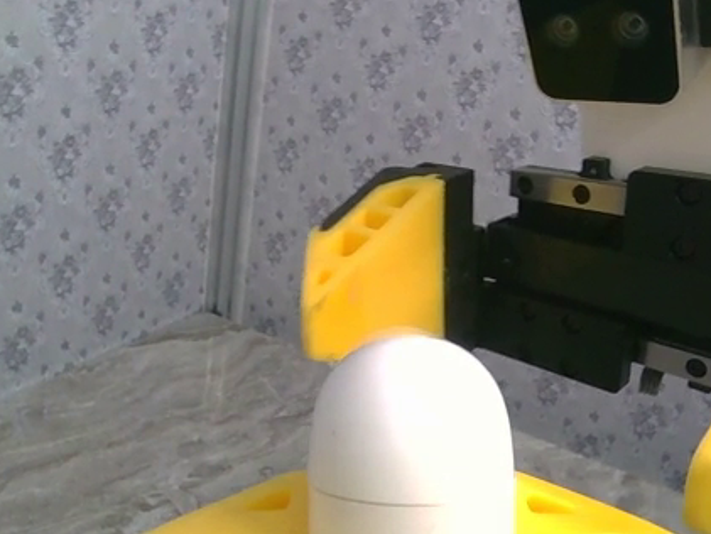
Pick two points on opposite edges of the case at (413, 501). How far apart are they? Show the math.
Physical size ≈ 2.1 cm
Endpoints: (308, 501), (514, 501)
Size in the image = 514 − 308 = 206 px
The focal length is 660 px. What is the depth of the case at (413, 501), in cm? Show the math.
Distance = focal length × physical size ÷ size in the image = 660 × 2.1 ÷ 206 = 6.7 cm
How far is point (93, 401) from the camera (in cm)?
66.8
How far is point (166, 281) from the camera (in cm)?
84.8
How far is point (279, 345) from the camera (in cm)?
85.1
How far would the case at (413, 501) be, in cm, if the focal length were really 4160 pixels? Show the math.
Distance = focal length × physical size ÷ size in the image = 4160 × 2.1 ÷ 206 = 42.4 cm
